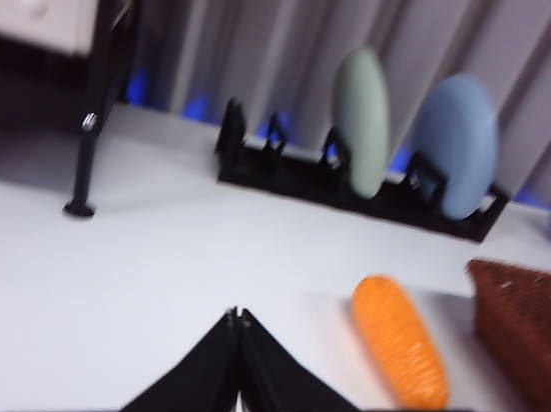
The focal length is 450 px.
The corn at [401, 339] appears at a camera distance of 34.7 centimeters.
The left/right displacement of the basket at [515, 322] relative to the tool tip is 23.3 centimeters right.
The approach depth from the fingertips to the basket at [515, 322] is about 21.8 centimeters.
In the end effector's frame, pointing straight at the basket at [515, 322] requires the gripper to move down.
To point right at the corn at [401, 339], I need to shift 12.4 centimeters right and 12.6 centimeters down.
